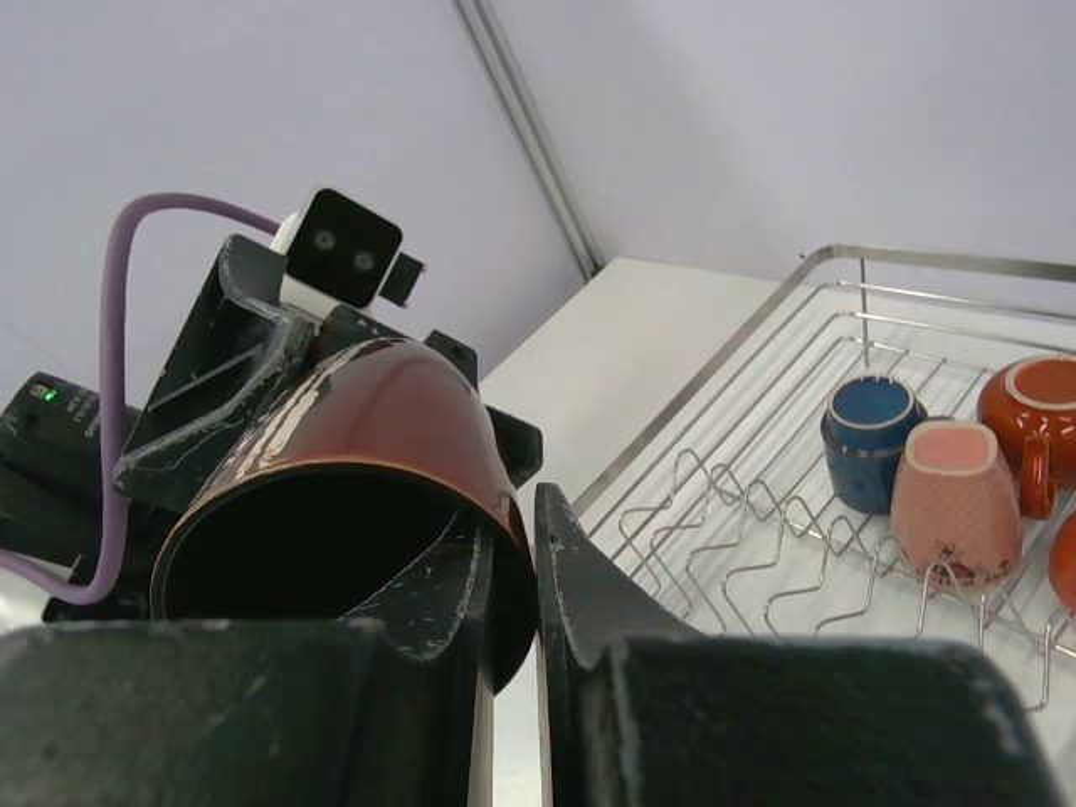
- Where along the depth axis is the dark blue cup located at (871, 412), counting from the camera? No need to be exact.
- 41 cm
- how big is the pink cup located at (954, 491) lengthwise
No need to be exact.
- 9 cm
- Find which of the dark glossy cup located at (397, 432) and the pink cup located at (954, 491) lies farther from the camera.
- the pink cup
